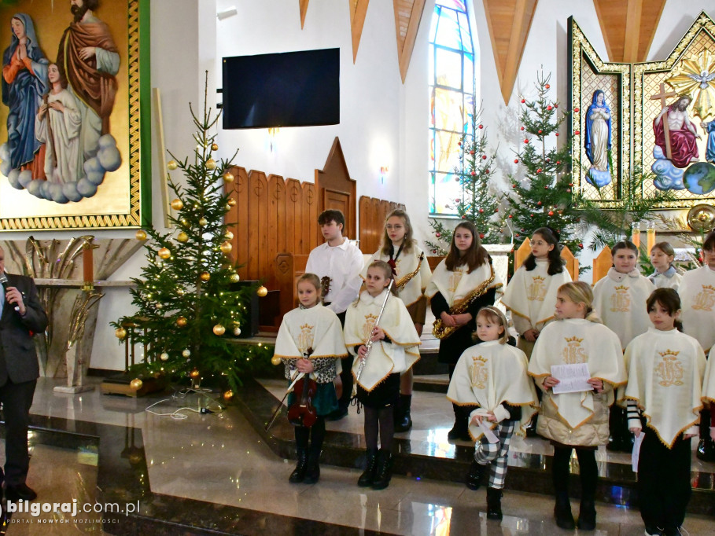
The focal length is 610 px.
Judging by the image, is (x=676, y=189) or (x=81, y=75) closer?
(x=81, y=75)

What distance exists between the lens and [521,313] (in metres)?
4.13

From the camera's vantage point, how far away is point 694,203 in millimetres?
12254

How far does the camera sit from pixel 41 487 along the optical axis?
3.99 meters

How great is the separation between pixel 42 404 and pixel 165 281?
1.70 meters

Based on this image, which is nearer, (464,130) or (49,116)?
(49,116)

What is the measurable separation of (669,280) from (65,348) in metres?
6.27

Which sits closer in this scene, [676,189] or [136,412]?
[136,412]

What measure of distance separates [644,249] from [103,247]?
8511 mm

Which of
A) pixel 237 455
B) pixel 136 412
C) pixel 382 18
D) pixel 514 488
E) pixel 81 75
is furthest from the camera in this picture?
pixel 382 18

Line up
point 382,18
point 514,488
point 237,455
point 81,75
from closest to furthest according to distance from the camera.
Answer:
point 514,488, point 237,455, point 81,75, point 382,18

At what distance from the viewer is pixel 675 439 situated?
9.59ft

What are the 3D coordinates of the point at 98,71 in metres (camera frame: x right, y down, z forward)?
(-2.92, -2.22, 6.95)

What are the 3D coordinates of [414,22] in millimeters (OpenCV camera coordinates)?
(1168, -5067, 12629)

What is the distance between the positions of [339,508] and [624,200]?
10936 mm

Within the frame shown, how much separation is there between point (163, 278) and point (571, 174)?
30.5 ft

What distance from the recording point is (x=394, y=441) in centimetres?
417

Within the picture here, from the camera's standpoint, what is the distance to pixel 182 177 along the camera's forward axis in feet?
22.0

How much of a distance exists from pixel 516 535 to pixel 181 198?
4.19 m

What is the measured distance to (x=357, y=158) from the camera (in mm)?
10735

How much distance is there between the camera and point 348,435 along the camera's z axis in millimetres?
4360

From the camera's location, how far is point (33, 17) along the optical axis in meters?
7.35

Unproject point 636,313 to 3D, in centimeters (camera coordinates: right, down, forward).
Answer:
(182, 30, 397)
